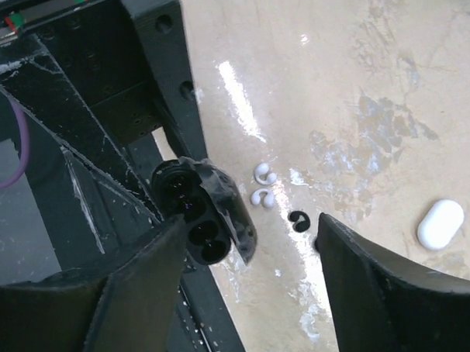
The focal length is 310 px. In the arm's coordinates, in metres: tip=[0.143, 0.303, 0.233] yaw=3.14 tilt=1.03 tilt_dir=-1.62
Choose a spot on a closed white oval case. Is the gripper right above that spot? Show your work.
Closed white oval case: at (440, 223)
Where the gripper would land: (251, 220)
Error right in the image: about 0.242 m
Error up in the image: about 0.002 m
Image right, in the arm's axes = (cos(yaw), sin(yaw)) = (cos(3.14), sin(3.14)) = (-1.000, 0.002)
Image up, in the arm's axes = (-sin(yaw), cos(yaw)) = (-0.002, -1.000)
Move = error right * image right + error up * image up = 0.242 * (-1.000, 0.002) + 0.002 * (-0.002, -1.000) = (-0.242, -0.002) m
Goal = tip + move = (0.143, 0.303) + (-0.242, -0.002) = (-0.099, 0.301) m
Length of the move = sqrt((-0.242)^2 + (-0.002)^2) = 0.242 m
Lined up (within 0.02 m)? 0.242 >= 0.02, so no
